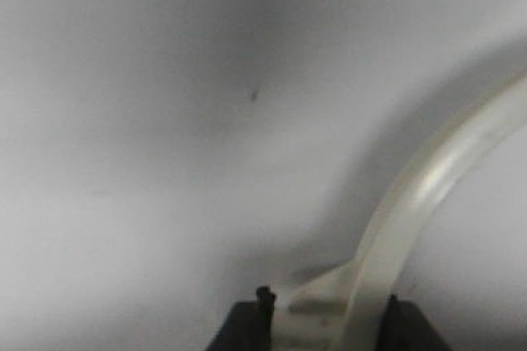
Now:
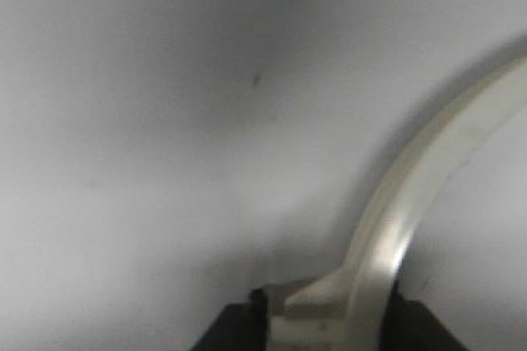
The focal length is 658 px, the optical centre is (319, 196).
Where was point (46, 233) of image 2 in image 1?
[56, 237]
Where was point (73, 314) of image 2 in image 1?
[81, 314]
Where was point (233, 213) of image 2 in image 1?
[232, 218]
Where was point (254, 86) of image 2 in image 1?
[253, 99]
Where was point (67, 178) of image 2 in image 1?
[77, 185]
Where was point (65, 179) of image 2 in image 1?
[74, 186]
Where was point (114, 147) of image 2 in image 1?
[121, 156]
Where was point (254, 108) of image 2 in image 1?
[253, 119]
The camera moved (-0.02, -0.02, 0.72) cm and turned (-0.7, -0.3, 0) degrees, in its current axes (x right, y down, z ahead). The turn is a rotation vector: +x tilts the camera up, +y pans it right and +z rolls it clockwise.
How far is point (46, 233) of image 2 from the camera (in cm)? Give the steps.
In image 1: (56, 237)
Lens distortion: small
Corrected for the turn = (56, 237) rotated by (0.7, 0.3, 0) degrees = (60, 229)
Disparity in x = 60 - 46 = 14 px
Pixels from centre = 60 - 319 = -259 px
Depth = (focal length · move right - pixels from centre · move ahead) / disparity = (658 · (-0.02) - (-259) · 0.72) / 14 = (-13.16 - (-186.48)) / 14 = 173.32 / 14 = 12.4 cm
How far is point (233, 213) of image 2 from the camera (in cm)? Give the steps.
In image 1: (232, 218)
Lens distortion: small
Corrected for the turn = (232, 218) rotated by (0.7, 0.3, 0) degrees = (236, 210)
Disparity in x = 236 - 233 = 3 px, too small to triangulate
Depth by eye ≈ 12.1 cm
